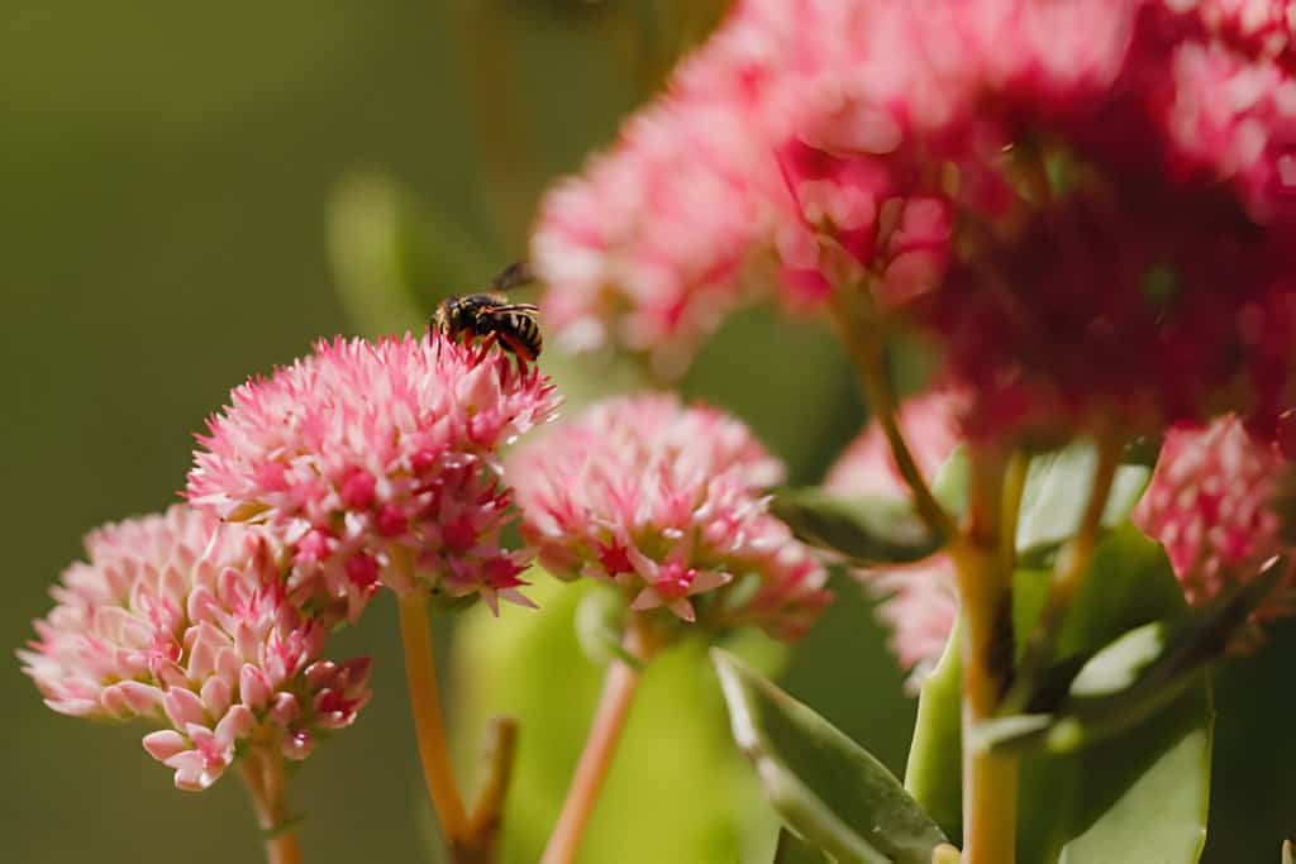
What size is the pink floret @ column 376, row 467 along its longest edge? 3.1 cm
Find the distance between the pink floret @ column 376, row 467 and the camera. 19.6 cm
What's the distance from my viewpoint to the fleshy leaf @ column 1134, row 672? 20.4 cm
